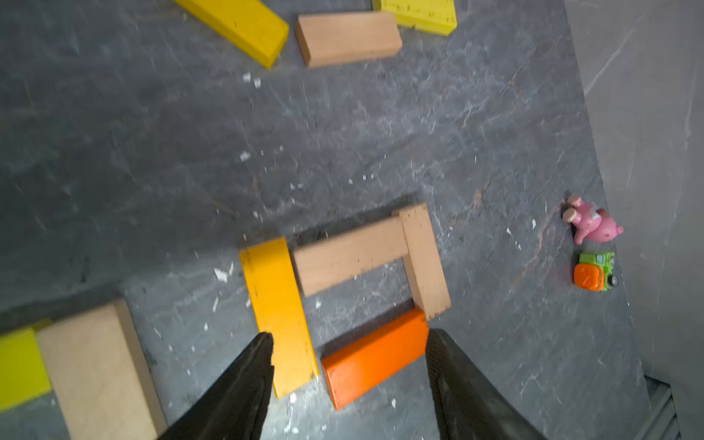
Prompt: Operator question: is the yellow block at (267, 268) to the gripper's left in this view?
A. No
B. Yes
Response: B

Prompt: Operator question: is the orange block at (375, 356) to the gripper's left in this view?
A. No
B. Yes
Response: A

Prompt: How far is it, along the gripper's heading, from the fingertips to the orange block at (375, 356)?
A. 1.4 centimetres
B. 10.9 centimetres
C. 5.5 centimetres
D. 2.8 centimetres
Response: C

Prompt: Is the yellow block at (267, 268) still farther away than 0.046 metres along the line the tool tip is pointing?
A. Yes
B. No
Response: A

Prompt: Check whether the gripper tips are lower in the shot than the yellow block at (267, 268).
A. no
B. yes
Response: B

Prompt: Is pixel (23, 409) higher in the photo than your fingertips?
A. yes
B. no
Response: B

